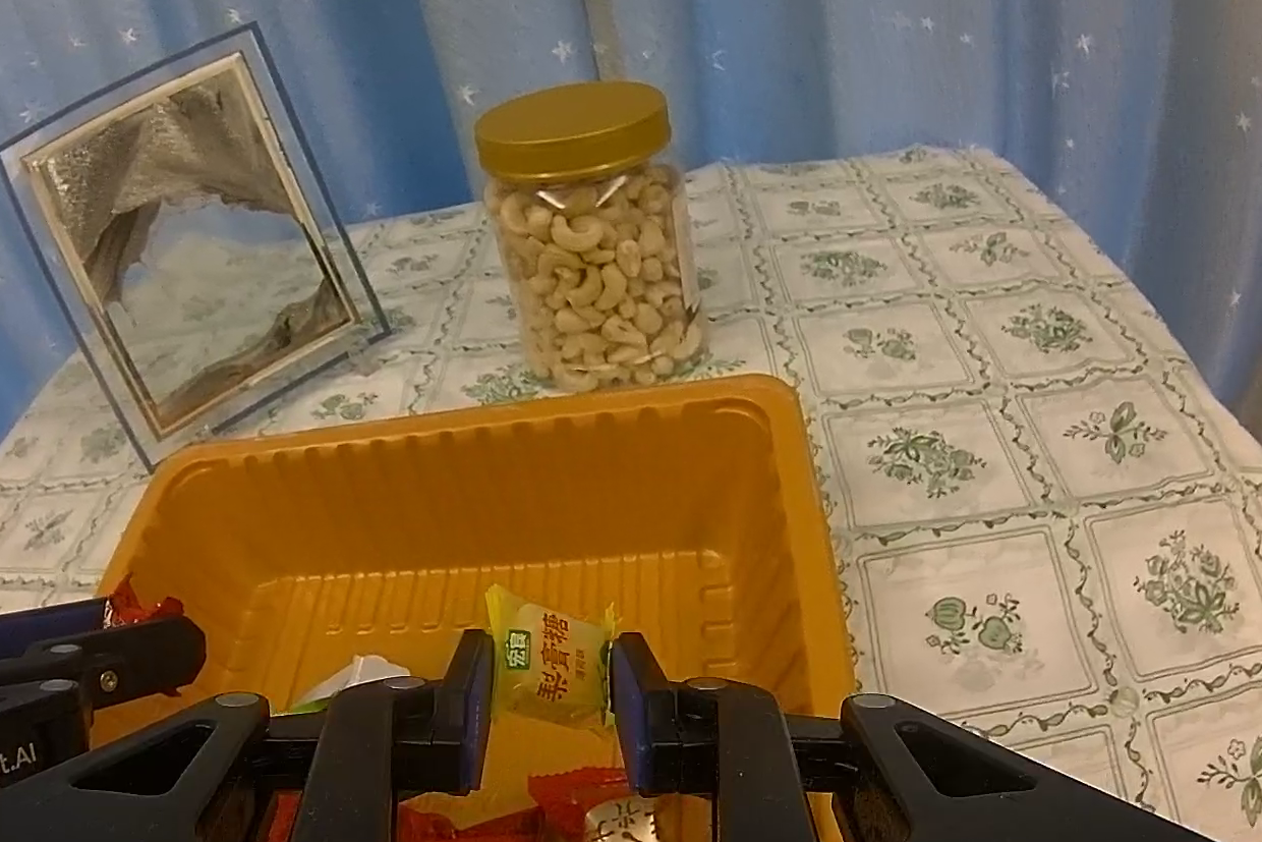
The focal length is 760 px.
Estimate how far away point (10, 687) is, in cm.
11.0
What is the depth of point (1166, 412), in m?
0.28
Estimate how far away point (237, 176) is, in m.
0.39
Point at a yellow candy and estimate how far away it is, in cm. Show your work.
Pixel: (555, 666)
Opposite edges: (545, 721), (550, 609)
Size in pixels = √((550 - 545)² + (721 - 609)²) = 112 px
Real size ≈ 2.1 cm
Depth = focal length · real size / size in pixels = 760 · 2.1 / 112 = 14.2 cm
